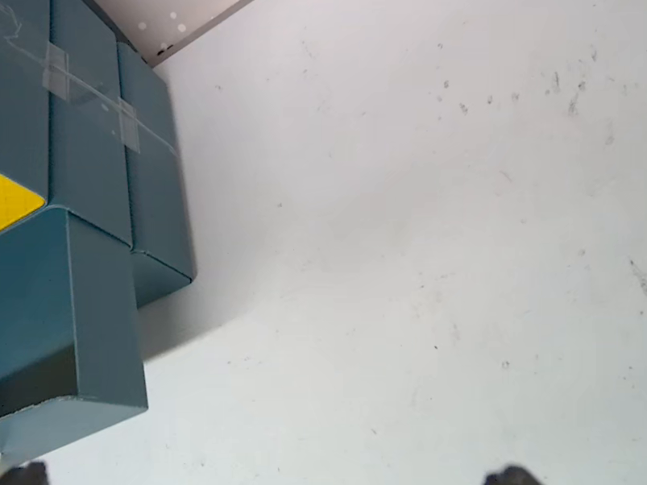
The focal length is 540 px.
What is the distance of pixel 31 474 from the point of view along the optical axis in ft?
0.303

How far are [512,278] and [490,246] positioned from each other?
0.074 ft

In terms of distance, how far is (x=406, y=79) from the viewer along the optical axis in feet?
1.379

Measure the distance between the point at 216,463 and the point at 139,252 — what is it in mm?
143

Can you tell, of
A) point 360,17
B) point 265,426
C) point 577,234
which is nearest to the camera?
point 577,234

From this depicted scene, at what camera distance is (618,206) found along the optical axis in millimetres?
339

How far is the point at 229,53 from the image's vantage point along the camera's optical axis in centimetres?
50.4

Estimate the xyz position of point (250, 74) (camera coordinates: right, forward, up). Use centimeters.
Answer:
(-6.8, 48.3, 14.5)

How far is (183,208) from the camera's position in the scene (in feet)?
1.477

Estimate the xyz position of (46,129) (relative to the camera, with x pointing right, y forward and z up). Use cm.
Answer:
(-17.2, 31.3, 6.5)

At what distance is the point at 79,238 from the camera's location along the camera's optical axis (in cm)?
31.0

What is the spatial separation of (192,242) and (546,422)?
0.276 m

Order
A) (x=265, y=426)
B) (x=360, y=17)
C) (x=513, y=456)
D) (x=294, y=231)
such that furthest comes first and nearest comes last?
(x=360, y=17) > (x=294, y=231) > (x=265, y=426) > (x=513, y=456)

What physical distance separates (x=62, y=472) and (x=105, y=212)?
20.9cm

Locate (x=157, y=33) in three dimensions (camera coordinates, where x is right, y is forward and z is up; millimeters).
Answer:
(-185, 568, 217)

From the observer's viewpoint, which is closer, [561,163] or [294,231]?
[561,163]

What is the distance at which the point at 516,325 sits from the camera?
13.34 inches

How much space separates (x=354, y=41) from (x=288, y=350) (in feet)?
0.798

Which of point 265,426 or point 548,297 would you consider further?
point 265,426

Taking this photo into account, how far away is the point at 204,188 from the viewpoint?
0.461 m

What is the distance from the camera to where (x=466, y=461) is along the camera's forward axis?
32.6 centimetres

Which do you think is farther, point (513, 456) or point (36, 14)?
point (36, 14)

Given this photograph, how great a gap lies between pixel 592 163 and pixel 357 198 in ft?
0.489
